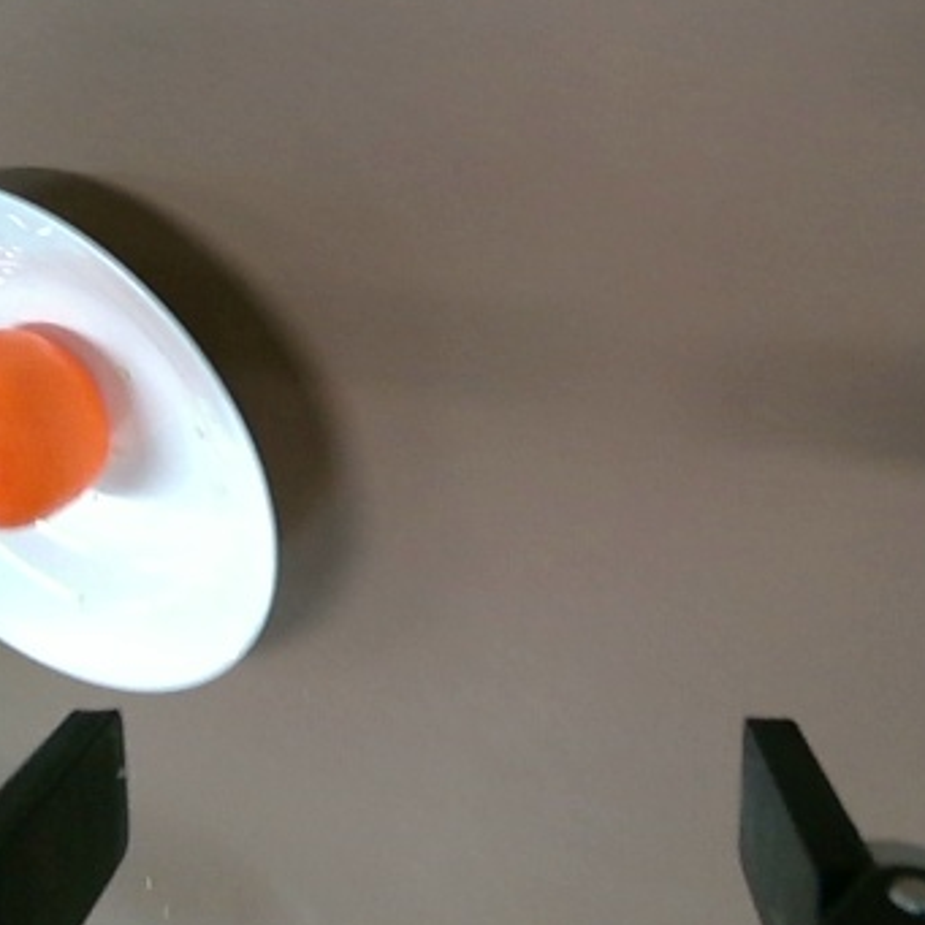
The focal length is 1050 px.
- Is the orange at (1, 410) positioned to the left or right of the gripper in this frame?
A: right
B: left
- B: left
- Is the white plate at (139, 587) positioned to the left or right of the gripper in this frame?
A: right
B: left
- B: left
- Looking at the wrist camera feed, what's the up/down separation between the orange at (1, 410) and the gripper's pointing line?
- up by 1.8 cm
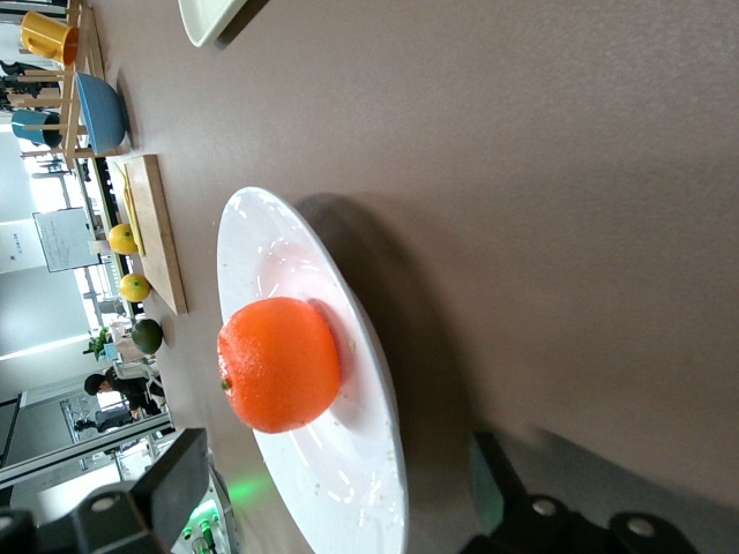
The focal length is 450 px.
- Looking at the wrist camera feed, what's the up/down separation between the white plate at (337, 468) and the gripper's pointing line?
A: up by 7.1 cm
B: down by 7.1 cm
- B: down by 7.1 cm
